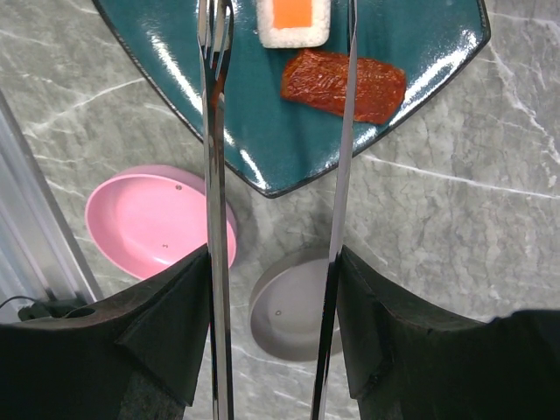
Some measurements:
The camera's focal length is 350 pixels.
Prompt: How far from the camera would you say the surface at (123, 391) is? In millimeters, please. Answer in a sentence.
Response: The surface at (123, 391) sits 69 millimeters from the camera.

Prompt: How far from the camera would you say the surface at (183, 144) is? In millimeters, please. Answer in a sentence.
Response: The surface at (183, 144) sits 256 millimeters from the camera.

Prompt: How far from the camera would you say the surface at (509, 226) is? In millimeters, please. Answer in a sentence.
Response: The surface at (509, 226) sits 267 millimeters from the camera.

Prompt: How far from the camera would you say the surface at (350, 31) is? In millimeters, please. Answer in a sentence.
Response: The surface at (350, 31) sits 202 millimeters from the camera.

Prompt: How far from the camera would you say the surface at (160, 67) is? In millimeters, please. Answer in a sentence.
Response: The surface at (160, 67) sits 216 millimeters from the camera.

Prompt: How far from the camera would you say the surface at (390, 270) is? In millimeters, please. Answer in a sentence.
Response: The surface at (390, 270) sits 292 millimeters from the camera.

